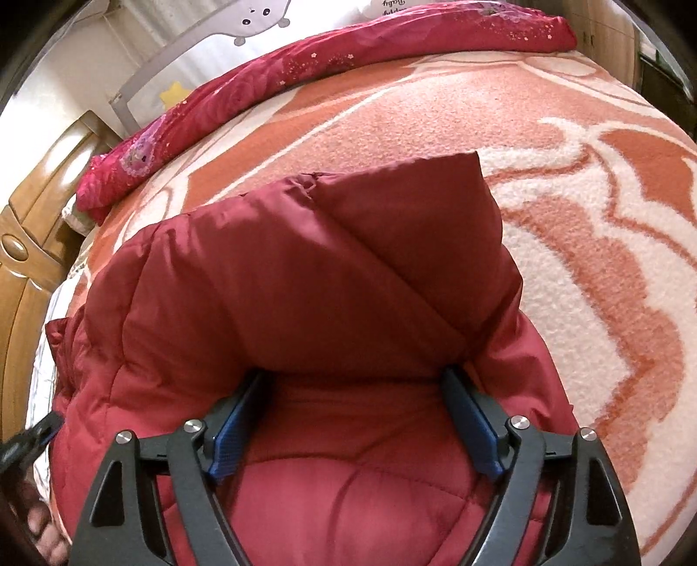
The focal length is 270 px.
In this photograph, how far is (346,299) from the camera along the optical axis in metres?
0.094

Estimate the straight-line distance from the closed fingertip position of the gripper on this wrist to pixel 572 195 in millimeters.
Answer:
211

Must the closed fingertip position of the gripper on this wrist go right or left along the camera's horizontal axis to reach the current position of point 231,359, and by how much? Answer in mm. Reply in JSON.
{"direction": "left", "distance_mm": 55}

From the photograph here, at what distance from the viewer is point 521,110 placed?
0.209 metres

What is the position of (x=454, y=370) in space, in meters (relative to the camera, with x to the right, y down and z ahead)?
(0.042, 0.030, 0.105)

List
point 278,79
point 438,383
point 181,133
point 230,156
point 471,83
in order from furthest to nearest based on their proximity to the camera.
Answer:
point 181,133
point 278,79
point 230,156
point 471,83
point 438,383

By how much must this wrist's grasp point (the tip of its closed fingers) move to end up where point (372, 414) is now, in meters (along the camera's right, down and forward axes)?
(0.008, 0.018, -0.012)

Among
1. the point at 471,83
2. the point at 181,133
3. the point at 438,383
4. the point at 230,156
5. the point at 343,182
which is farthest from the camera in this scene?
the point at 181,133

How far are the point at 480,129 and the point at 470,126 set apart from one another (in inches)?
0.45

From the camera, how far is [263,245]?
91mm

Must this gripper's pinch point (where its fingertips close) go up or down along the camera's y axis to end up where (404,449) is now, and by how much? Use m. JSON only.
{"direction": "down", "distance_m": 0.032}

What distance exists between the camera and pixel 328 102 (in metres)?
0.351

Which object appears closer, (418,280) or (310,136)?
(418,280)

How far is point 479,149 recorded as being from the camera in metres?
0.196

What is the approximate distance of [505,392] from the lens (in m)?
0.100

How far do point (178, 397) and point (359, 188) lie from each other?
0.125 m

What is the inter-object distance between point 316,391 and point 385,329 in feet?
0.163

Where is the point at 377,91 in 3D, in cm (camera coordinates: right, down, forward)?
(3.6, -31.8, 32.0)

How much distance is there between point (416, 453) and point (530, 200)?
0.606 ft

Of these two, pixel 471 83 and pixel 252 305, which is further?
pixel 471 83

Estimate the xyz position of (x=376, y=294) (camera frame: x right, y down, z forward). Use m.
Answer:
(0.008, -0.001, 0.093)

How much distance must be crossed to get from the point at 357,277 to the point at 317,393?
0.211 feet

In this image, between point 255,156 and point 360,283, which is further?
point 255,156

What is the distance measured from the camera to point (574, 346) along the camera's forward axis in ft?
0.365

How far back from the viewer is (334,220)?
9.1 centimetres

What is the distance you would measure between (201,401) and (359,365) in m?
0.079

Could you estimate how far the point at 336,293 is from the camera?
0.306 feet
